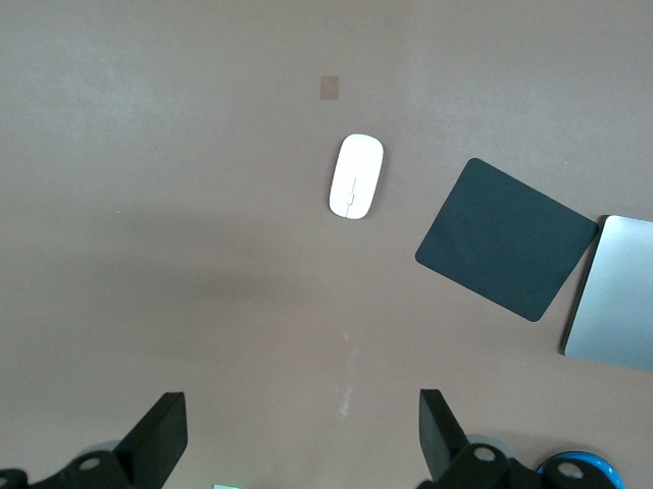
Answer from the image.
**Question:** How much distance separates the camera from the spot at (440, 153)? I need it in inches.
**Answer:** I'd say 21.0in.

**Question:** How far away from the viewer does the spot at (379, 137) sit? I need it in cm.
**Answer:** Around 53.2cm.

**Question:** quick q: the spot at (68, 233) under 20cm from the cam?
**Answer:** No

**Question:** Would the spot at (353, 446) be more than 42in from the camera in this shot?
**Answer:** No

